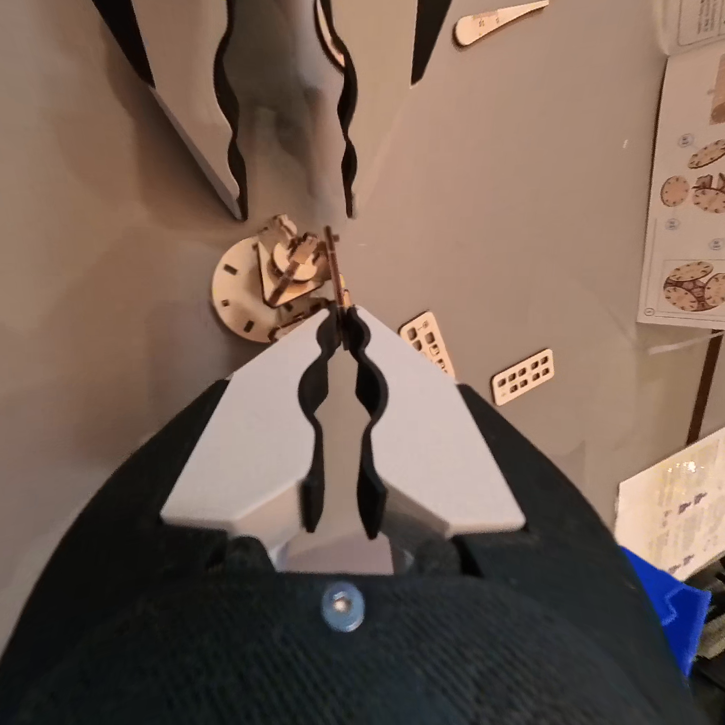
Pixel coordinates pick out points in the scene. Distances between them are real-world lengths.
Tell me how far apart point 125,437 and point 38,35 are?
167 millimetres

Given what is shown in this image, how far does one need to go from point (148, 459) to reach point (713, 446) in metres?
0.553

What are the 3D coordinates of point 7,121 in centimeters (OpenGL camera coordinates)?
(-13.3, 9.0, -13.1)

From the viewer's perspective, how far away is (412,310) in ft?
0.752

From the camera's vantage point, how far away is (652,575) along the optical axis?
0.280m

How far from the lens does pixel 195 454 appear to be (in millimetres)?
75

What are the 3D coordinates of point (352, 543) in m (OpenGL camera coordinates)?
(-0.008, -0.125, -0.269)

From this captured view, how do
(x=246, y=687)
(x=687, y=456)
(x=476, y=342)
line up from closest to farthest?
1. (x=246, y=687)
2. (x=476, y=342)
3. (x=687, y=456)

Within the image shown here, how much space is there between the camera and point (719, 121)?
0.239 metres

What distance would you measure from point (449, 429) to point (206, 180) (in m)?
0.154

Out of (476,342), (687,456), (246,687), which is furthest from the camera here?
(687,456)

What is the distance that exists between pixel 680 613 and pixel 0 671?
14.88 inches

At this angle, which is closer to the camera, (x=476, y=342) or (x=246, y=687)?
(x=246, y=687)

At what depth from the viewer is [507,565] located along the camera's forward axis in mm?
61

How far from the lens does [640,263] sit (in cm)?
29.7

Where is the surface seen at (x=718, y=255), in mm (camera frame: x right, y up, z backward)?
(241, 73, -268)

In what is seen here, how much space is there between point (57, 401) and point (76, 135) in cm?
11.4

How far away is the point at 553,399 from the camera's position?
30.7cm

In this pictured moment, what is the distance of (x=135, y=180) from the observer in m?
0.153

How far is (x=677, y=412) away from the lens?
386 millimetres

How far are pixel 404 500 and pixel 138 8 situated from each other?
0.453 feet
